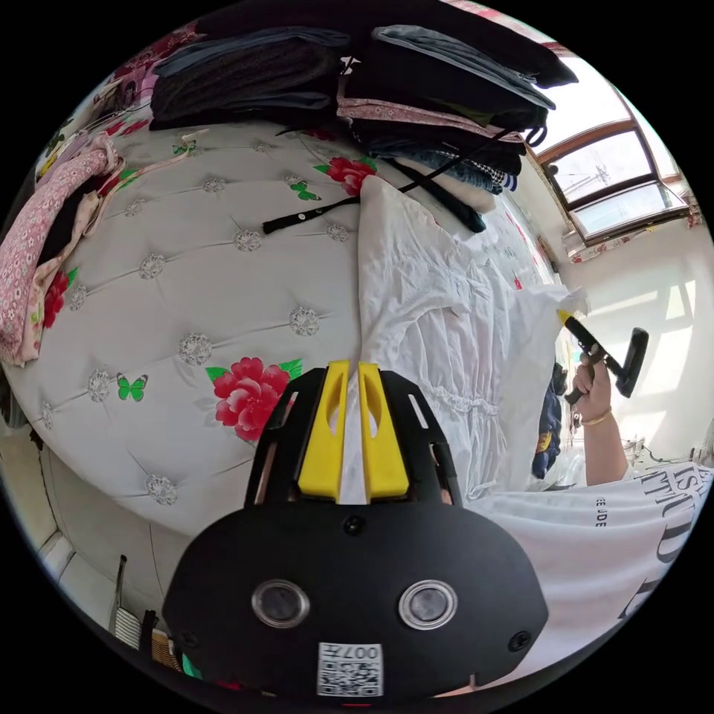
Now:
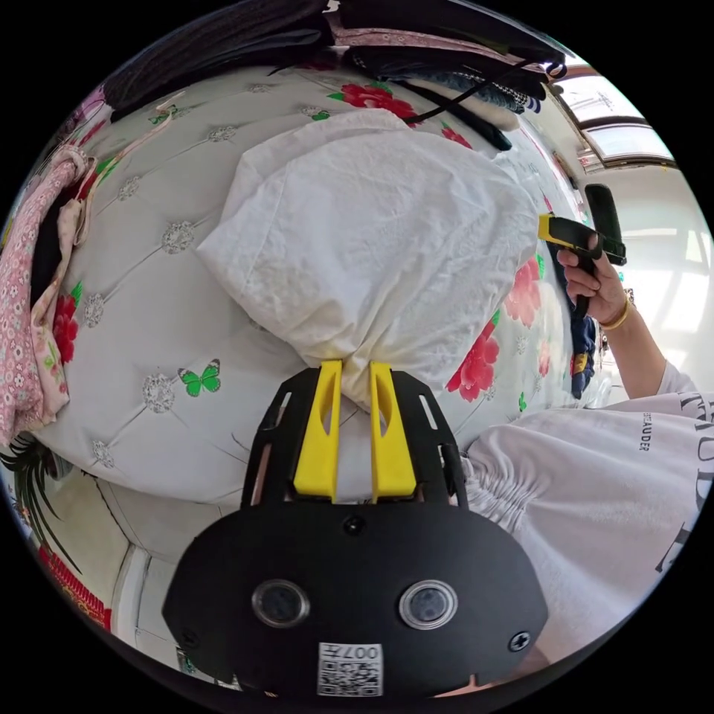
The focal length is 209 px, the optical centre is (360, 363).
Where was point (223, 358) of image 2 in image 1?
[152, 376]
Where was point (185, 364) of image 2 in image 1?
[125, 370]
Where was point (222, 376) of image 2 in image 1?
[147, 391]
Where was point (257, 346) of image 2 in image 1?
[179, 375]
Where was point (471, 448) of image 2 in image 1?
hidden
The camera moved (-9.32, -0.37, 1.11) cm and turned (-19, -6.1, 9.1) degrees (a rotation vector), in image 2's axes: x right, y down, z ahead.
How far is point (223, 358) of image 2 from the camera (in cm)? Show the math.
Same point in image 1: (152, 376)
Lens distortion: too large to triangulate
Estimated depth ≈ 20.7 cm
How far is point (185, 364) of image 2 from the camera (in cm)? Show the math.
Same point in image 1: (125, 370)
Lens distortion: too large to triangulate
Estimated depth ≈ 18.8 cm
